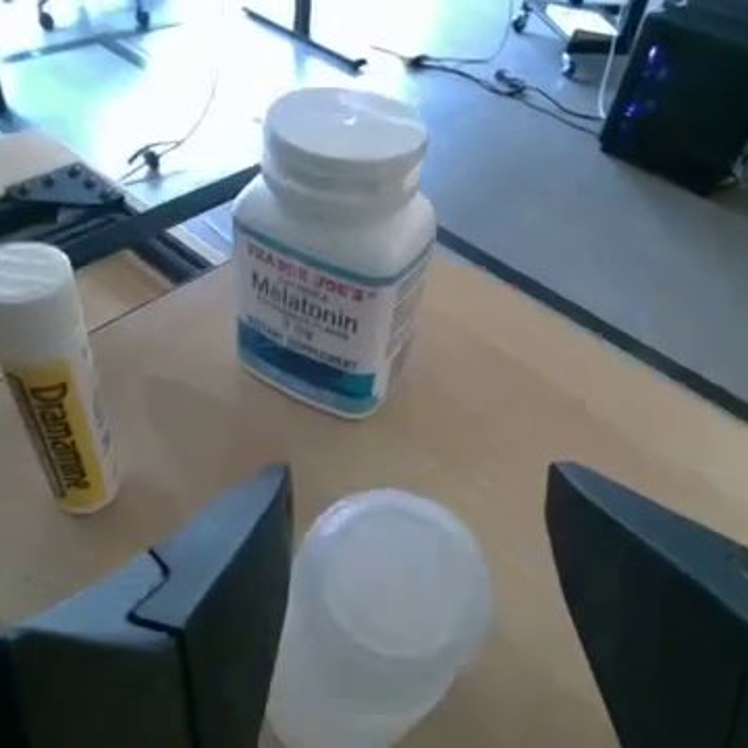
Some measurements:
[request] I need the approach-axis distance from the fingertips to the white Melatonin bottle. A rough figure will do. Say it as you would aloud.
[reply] Three inches
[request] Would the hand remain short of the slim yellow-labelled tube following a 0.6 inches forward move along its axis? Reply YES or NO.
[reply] YES
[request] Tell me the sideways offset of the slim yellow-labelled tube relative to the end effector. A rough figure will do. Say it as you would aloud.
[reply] Left by three inches
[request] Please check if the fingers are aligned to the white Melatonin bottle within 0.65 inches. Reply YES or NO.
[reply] NO
